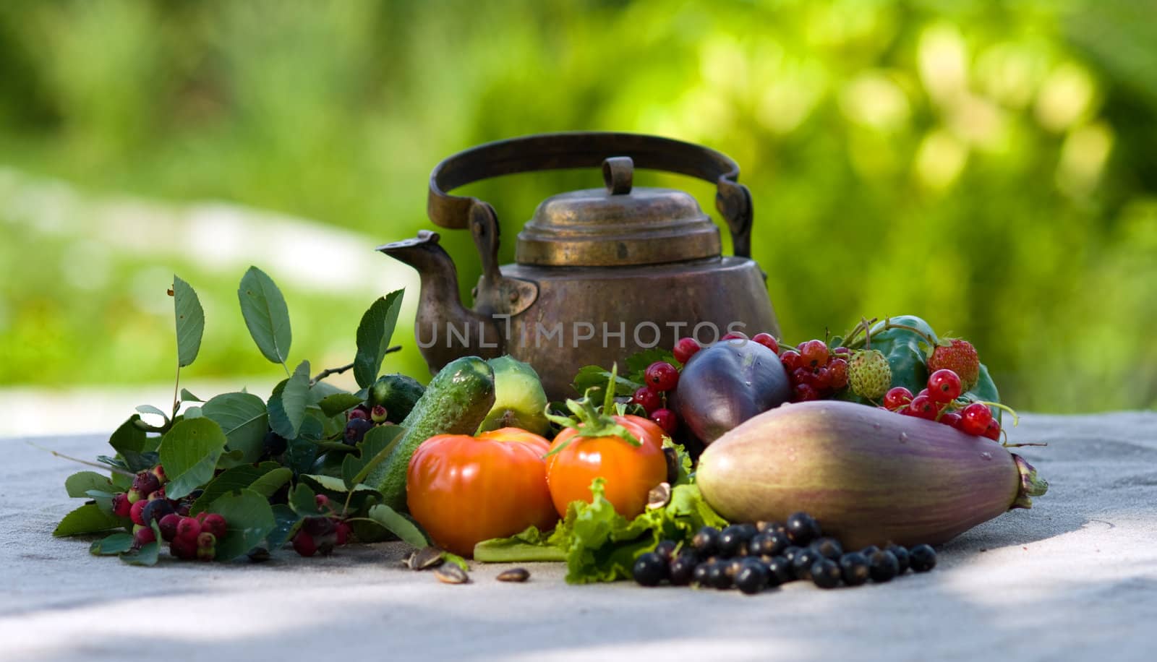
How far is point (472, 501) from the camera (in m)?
1.115
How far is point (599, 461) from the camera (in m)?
1.093
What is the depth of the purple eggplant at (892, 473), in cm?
106.8
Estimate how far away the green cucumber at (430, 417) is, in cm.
115.1
